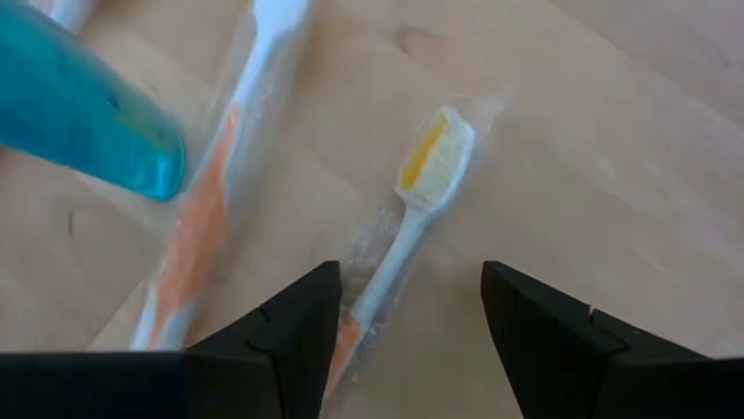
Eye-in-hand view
(1) Imagine wiping the image blank with a sideways stroke beginning at the left border. Does the blue tube at x=87, y=111 vanish ahead of the centre point?
Solution: Yes
(2) Is the blue tube at x=87, y=111's center x pixel coordinate less than the pink-white toothbrush at x=436, y=172's?
Solution: Yes
(3) Switching sharp focus from the blue tube at x=87, y=111 to the pink-white toothbrush at x=436, y=172, should the focus distance move farther or nearer?
Solution: Farther
